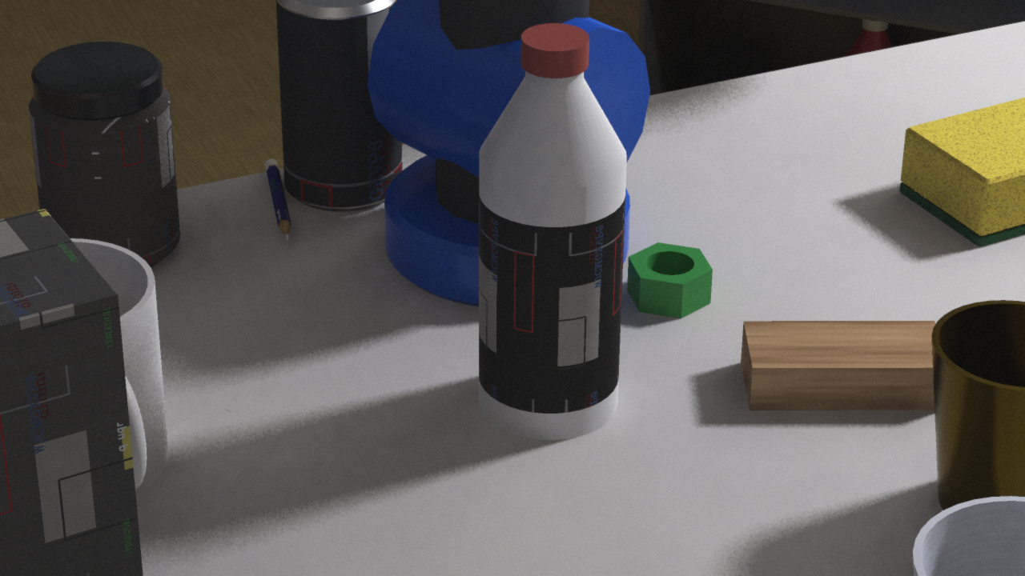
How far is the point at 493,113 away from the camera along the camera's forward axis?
115.1 centimetres

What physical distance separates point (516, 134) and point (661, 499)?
17.8 centimetres

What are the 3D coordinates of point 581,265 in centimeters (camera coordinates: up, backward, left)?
(1.0, -105.8, -3.1)

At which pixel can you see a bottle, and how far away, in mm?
(551, 249), 1051 mm

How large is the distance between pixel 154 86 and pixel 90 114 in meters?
0.036

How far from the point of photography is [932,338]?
1.024m

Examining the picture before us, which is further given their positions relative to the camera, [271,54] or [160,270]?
[271,54]

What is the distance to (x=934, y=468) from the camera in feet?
3.562

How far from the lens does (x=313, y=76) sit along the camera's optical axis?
1.250m

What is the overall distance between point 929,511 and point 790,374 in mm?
101

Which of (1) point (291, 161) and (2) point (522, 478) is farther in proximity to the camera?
(1) point (291, 161)

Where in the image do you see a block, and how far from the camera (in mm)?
[838, 365], 1117 mm

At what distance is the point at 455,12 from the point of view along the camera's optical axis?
1.166m

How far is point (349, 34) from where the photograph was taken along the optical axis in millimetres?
1236

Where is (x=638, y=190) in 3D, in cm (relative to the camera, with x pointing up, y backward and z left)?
(5.5, -131.9, -7.1)

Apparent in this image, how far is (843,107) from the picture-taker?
141.2 centimetres

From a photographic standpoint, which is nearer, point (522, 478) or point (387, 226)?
point (522, 478)

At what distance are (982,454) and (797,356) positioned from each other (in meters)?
0.132

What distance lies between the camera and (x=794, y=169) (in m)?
1.342
